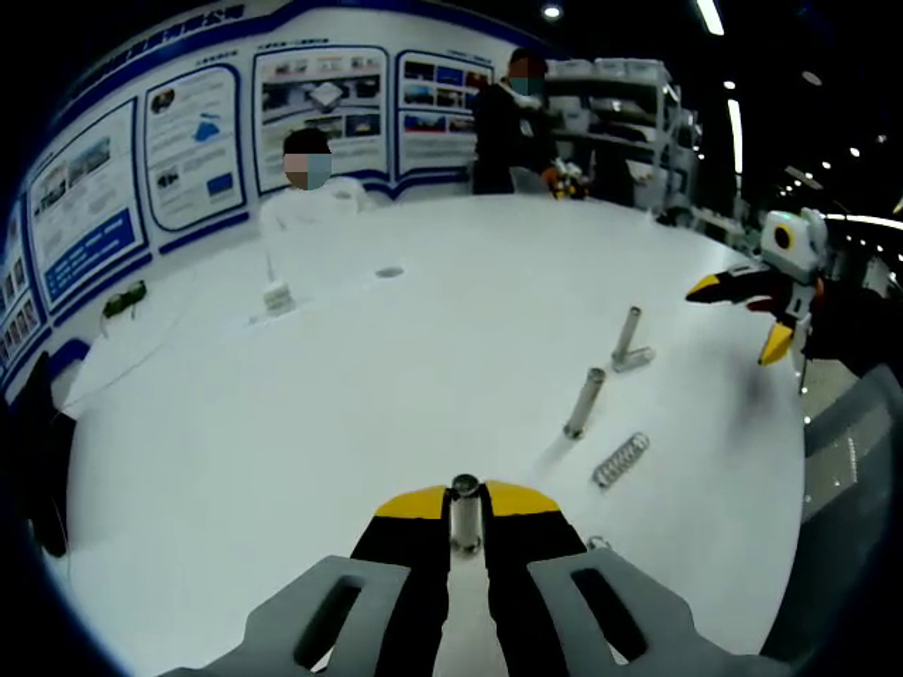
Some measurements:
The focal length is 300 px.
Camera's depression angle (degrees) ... 35
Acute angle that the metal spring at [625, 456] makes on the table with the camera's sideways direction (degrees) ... 29
